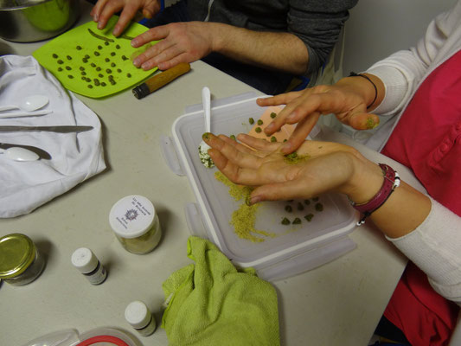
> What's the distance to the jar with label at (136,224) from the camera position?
In camera coordinates, the jar with label at (136,224) has a depth of 0.373 metres.
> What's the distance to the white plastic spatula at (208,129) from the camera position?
In camera coordinates, the white plastic spatula at (208,129) has a depth of 0.534 metres.
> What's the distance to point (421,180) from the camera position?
In camera coordinates, point (421,180) has a depth of 0.497 metres.
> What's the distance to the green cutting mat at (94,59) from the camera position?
In camera coordinates, the green cutting mat at (94,59) has a depth of 0.597 metres.
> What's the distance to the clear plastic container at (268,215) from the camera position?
In camera coordinates, the clear plastic container at (268,215) has a depth of 0.464 metres.
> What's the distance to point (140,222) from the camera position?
In camera coordinates, point (140,222) has a depth of 0.374 metres.
